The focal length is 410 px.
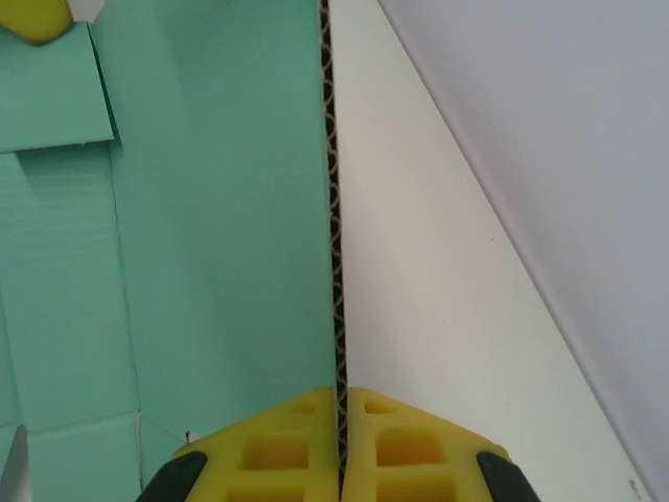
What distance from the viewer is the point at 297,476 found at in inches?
2.29

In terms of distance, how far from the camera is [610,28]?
40.8 cm

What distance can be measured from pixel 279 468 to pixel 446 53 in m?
0.59

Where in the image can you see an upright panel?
(209, 209)

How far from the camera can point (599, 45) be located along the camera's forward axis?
417 millimetres

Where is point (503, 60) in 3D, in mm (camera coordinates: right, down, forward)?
(204, -232, 495)

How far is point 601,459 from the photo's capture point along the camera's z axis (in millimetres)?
357

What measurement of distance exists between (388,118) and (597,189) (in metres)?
0.24

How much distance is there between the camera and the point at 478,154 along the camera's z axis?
523 mm

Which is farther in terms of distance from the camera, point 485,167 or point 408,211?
point 485,167

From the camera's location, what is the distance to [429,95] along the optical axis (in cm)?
49.4

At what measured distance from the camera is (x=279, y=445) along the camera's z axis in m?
0.07

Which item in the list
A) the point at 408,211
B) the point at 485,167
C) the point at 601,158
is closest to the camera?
the point at 408,211

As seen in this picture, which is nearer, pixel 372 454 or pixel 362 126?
pixel 372 454

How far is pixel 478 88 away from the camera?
0.52 meters

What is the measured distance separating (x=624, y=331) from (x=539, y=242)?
130 mm

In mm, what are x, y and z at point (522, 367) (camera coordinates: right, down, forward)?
(162, 102, 353)

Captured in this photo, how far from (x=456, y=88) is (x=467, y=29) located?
72 mm
